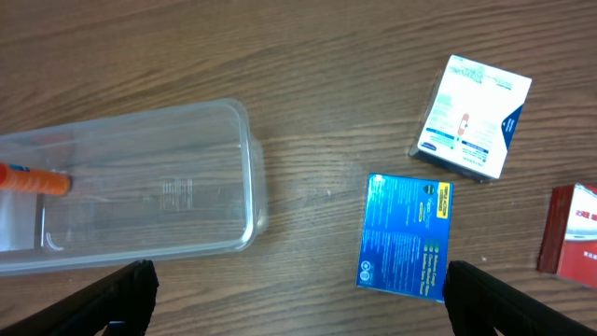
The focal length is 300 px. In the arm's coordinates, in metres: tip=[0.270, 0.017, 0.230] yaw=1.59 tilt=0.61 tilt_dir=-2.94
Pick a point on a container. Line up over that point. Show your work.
Container: pixel (164, 201)
Going straight down, the gripper lands at: (324, 236)
Offset right in the image ≈ -0.193 m
Offset up in the image ≈ 0.040 m
Image right, in the arm's axes = (cos(yaw), sin(yaw)) = (cos(1.59), sin(1.59)) = (-0.019, 1.000)
Image up, in the arm's axes = (-sin(yaw), cos(yaw)) = (-1.000, -0.019)
Move = offset right * image right + offset up * image up = -0.193 * (-0.019, 1.000) + 0.040 * (-1.000, -0.019) = (-0.036, -0.194) m
Target = tip + move = (0.270, 0.017) + (-0.036, -0.194) = (0.234, -0.177) m
Distance to move = sqrt((-0.036)^2 + (-0.194)^2) = 0.197 m
Lined up to begin with (within 0.02 m)? 0.197 >= 0.02, so no
